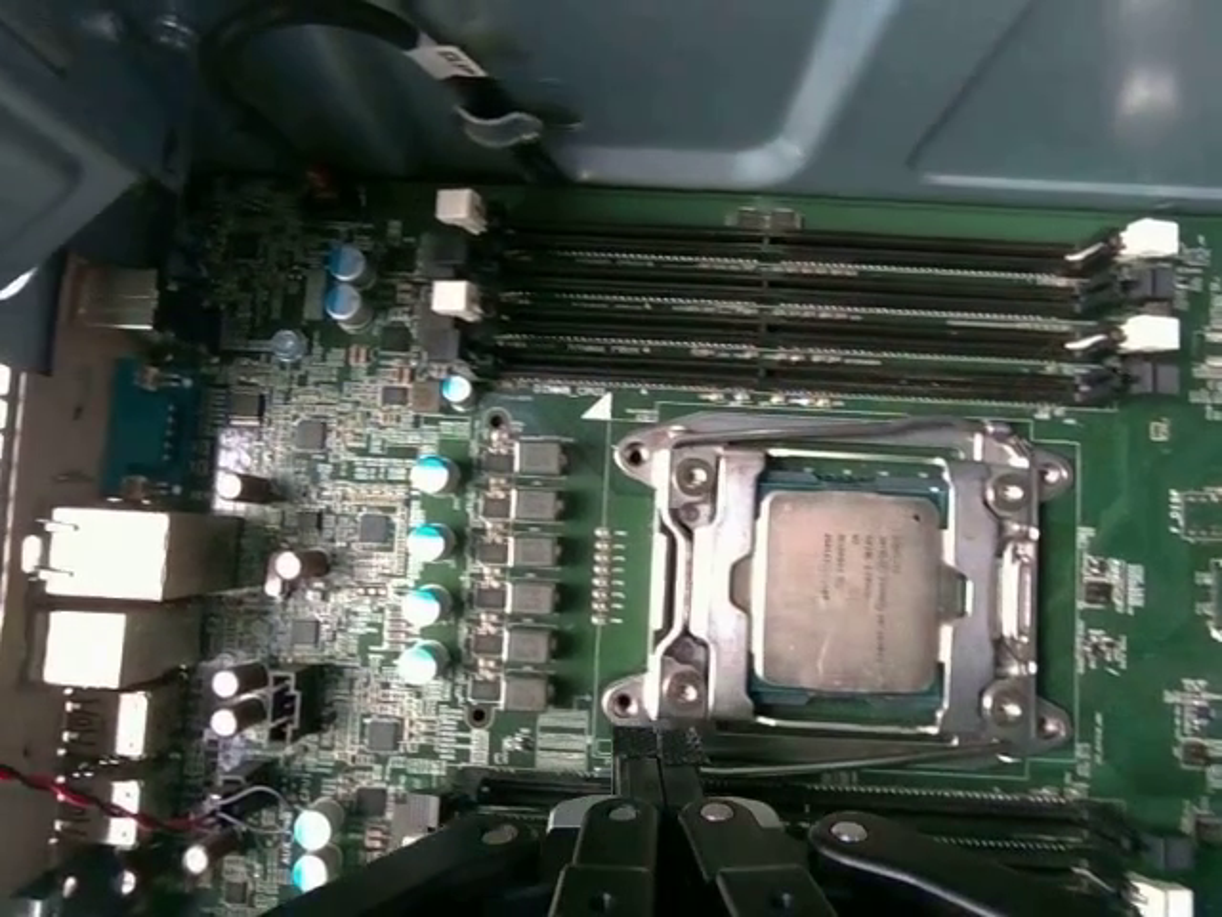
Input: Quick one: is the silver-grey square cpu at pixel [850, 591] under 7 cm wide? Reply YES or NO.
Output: YES
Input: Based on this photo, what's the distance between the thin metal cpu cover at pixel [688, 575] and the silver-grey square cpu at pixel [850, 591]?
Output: distance from the thin metal cpu cover at pixel [688, 575] to the silver-grey square cpu at pixel [850, 591] is roughly 3.5 cm
